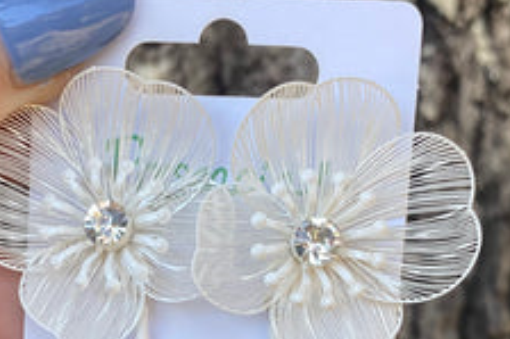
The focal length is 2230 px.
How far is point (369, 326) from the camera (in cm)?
31.9
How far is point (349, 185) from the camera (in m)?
0.32
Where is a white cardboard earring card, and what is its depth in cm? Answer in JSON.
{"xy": [335, 58], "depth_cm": 32.2}
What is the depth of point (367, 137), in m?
0.32
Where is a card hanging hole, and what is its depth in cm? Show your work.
Location: (224, 62)
Opposite edges: (128, 60), (317, 67)
Apparent span = √((317 - 128)² + (67 - 60)²) = 189 px
Actual span ≈ 3.4 cm
Distance = focal length · actual span / apparent span = 2230 · 3.4 / 189 = 40.1 cm
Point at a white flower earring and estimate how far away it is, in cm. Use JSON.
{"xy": [328, 310], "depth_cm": 31.9}
